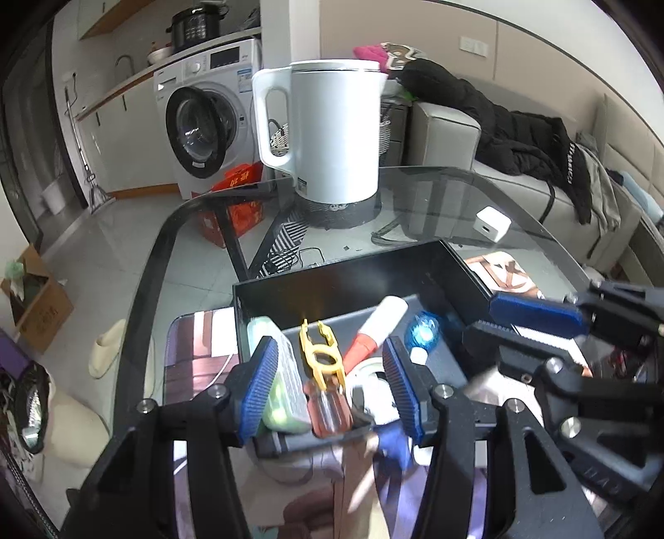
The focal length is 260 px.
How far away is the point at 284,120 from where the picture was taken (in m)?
0.92

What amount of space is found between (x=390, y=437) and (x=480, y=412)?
0.12m

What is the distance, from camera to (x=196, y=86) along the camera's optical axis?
2.624ft

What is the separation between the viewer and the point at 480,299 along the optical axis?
16.9 cm

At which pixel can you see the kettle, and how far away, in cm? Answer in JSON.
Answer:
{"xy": [332, 132], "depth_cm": 31.6}

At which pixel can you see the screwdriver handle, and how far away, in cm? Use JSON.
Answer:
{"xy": [327, 408], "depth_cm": 15.9}

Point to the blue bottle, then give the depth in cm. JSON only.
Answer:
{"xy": [421, 336], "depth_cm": 20.9}

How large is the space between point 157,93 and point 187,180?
1.809 feet

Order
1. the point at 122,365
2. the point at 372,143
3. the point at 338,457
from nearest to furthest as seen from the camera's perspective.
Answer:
the point at 338,457
the point at 122,365
the point at 372,143

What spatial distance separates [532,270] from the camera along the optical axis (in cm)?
28.3

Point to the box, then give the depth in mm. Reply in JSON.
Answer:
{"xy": [456, 270], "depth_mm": 191}

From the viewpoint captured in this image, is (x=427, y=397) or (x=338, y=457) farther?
(x=338, y=457)

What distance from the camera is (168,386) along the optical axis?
0.18 metres

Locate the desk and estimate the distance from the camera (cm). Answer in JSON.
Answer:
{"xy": [436, 194], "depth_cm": 42.0}

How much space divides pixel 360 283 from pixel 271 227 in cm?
19.8

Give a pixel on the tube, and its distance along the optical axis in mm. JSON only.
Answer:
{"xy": [380, 327], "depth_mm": 210}

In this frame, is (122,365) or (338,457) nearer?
(338,457)

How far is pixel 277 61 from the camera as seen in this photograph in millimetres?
759

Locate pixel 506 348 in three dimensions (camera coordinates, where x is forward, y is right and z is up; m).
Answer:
(0.087, 0.075, -0.031)

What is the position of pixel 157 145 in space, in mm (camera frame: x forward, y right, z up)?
(1169, -1078, 814)

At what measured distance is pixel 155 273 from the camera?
1.009ft

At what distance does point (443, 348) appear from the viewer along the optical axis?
210 millimetres

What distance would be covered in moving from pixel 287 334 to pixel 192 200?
0.37m
